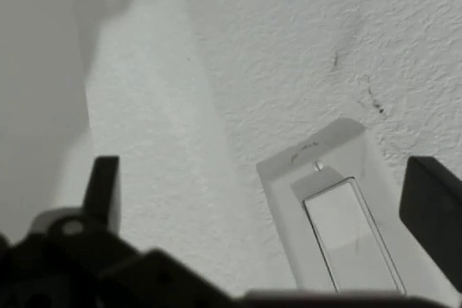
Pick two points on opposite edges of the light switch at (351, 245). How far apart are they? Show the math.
Physical size ≈ 3.2 cm
Opposite edges: (324, 257), (378, 234)
Size in pixels = sqrt((378 - 324)^2 + (257 - 234)^2) = 59 px
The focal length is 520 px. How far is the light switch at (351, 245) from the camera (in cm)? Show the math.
Distance = focal length * physical size / size in pixels = 520 * 3.2 / 59 = 28.2 cm
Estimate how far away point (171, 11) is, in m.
0.421
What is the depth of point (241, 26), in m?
0.391
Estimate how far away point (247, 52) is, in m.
0.380
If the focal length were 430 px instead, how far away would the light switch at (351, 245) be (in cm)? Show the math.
Distance = focal length * physical size / size in pixels = 430 * 3.2 / 59 = 23.3 cm
